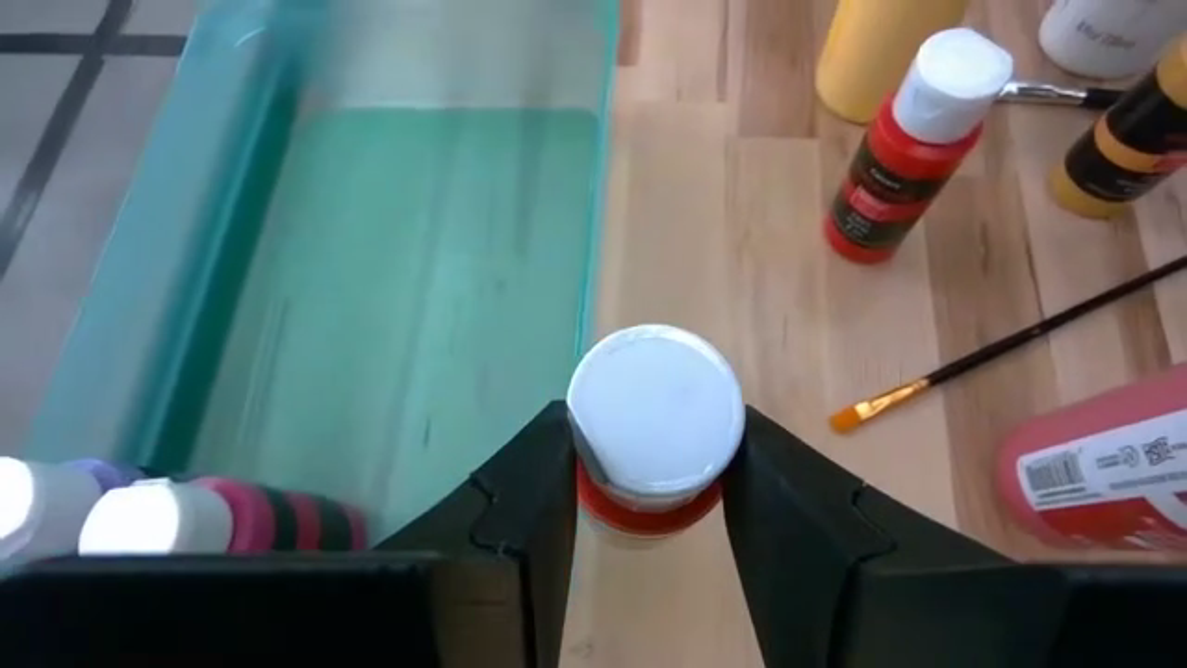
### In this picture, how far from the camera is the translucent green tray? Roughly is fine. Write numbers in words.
Twenty-eight centimetres.

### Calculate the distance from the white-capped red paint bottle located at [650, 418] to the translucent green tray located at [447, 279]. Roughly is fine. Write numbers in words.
Twenty-one centimetres.

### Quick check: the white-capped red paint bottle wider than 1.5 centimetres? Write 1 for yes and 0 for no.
1

